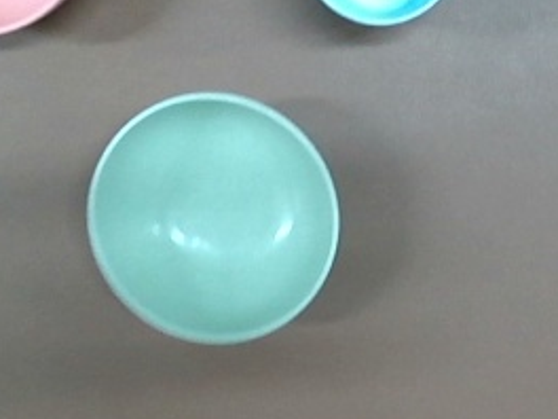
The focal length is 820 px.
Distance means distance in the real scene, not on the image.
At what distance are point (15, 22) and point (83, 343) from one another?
194 mm

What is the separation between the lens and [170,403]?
0.53 metres

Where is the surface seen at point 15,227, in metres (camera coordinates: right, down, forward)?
(-0.159, 0.013, 0.522)

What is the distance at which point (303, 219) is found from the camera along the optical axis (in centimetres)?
47.8

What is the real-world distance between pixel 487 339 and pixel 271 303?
138 millimetres

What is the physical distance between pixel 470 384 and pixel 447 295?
6.0 cm

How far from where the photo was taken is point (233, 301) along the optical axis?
483mm

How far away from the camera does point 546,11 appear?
1.516 ft

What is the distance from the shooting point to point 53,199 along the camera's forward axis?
517 mm

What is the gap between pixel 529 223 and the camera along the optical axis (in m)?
0.48

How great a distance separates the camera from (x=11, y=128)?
0.51 metres

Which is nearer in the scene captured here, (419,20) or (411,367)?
(419,20)

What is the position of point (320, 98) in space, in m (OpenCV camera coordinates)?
(0.025, -0.063, 0.488)

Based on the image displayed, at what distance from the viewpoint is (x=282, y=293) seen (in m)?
0.47

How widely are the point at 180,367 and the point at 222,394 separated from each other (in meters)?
0.03

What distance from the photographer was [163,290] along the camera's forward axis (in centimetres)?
48.1

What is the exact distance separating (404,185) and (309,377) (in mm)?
136

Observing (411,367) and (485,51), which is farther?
(411,367)

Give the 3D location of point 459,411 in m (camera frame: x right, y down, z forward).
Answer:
(0.116, 0.129, 0.504)

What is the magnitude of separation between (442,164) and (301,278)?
108mm
